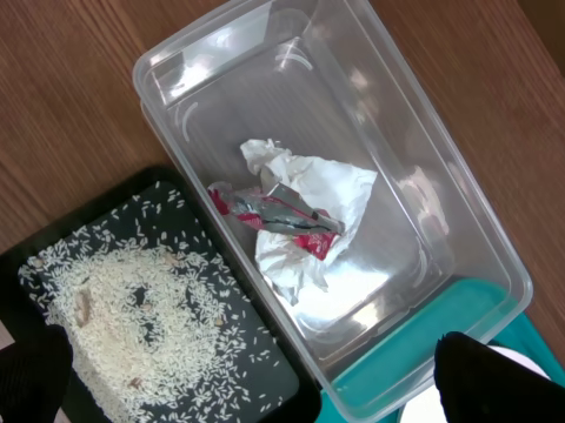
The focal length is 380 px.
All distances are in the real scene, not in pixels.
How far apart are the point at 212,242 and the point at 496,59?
1.230ft

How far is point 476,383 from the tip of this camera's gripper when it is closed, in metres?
0.050

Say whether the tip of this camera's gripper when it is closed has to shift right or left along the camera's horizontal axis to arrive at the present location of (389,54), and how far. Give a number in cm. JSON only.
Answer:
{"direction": "right", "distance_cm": 9.1}

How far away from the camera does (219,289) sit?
0.366 metres

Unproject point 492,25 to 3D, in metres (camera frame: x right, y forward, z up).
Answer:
(0.235, 0.444, 0.210)

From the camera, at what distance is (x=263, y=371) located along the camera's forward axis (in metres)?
0.372

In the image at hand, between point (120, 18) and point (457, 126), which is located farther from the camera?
point (457, 126)

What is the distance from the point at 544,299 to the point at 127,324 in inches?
17.54

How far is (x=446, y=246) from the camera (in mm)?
401

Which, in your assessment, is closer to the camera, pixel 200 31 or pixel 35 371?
pixel 35 371

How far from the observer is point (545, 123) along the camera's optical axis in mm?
452

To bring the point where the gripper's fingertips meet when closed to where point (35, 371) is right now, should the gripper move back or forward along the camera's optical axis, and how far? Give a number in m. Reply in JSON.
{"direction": "back", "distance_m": 0.018}

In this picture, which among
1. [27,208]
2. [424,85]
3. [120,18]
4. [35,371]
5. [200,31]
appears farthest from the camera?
[424,85]

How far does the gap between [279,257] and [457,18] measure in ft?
1.107

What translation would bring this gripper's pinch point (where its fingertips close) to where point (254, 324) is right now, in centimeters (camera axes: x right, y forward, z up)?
(-2.0, 27.7, -7.7)

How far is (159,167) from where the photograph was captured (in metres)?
0.357

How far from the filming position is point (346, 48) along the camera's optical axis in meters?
0.351

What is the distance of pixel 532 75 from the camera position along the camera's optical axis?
1.481 ft

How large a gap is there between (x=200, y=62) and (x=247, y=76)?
0.253 feet

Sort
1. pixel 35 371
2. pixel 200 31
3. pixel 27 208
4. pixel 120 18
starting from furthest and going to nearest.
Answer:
pixel 120 18
pixel 27 208
pixel 200 31
pixel 35 371

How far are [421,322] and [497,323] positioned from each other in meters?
0.104

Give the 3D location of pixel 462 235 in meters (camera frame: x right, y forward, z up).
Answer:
(0.163, 0.360, -0.022)

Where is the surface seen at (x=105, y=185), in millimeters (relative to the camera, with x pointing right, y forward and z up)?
(-168, 351, 25)

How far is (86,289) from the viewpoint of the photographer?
34.0cm

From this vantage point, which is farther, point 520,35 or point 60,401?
point 520,35

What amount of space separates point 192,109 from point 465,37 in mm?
314

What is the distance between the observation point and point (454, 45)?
435mm
